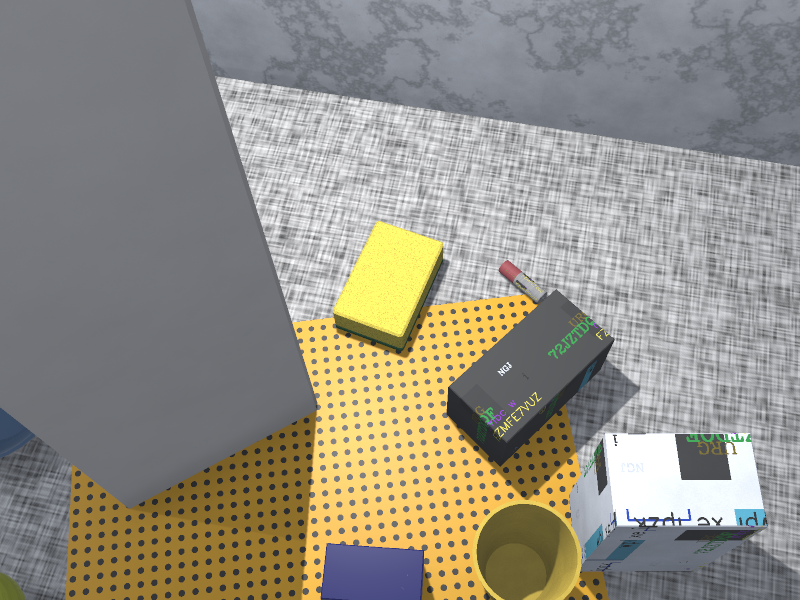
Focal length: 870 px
Along the viewing direction, how far away is pixel (635, 224)?
Answer:
~85.9 cm
How far does the camera sit from the battery at (522, 281)?
Answer:
~81.6 cm
In terms of distance to the camera, which is greater: the box at (666, 501) or the sponge at (389, 285)?
Answer:
the sponge
Depth check: which is nearer the camera, pixel (486, 497) or pixel (35, 421)?
Answer:
pixel (35, 421)
Report the depth value at pixel (510, 574).
Answer:
~70.5 cm
